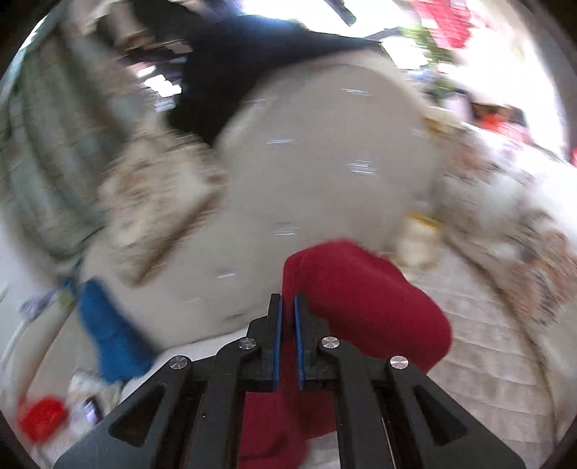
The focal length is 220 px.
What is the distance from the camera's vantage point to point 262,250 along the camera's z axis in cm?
41.1

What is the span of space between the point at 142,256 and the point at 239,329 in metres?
0.31

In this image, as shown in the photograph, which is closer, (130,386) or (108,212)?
(108,212)

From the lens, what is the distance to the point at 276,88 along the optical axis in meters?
0.36

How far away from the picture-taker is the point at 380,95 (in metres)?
0.31

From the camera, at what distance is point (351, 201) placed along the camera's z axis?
0.36 metres

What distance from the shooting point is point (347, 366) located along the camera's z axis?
0.215 feet

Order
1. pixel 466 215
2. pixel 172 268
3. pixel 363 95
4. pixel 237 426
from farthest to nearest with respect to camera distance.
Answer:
1. pixel 172 268
2. pixel 363 95
3. pixel 466 215
4. pixel 237 426

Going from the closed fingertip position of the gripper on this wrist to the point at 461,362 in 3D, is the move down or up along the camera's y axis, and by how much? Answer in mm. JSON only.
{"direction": "down", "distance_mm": 99}

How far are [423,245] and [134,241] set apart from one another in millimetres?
622

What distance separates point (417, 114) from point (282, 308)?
17.36 inches

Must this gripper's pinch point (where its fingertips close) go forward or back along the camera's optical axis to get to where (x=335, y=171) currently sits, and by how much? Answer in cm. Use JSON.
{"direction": "forward", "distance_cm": 21.5}

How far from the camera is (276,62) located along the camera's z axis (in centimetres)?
35.1

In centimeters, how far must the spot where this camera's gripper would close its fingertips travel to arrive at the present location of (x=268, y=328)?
3.9

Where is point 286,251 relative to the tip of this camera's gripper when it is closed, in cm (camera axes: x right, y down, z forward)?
(-0.4, -2.2, 27.5)

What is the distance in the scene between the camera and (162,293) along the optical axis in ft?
1.81

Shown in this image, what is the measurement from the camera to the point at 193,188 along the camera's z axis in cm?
41.5

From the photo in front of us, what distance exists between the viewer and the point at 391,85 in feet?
1.04

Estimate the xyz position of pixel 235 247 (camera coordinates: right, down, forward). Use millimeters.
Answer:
(-102, 8, 421)

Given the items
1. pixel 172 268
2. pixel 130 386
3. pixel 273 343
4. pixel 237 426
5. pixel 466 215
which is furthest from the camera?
pixel 130 386

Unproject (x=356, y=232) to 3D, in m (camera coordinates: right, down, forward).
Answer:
(0.121, -0.019, 0.380)

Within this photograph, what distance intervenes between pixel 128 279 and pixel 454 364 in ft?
2.60

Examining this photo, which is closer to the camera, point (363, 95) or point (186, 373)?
point (186, 373)

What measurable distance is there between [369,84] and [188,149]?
40.2 centimetres

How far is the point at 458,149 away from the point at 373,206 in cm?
21.3

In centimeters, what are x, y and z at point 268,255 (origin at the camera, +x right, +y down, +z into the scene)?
(-3.7, 2.4, 41.3)
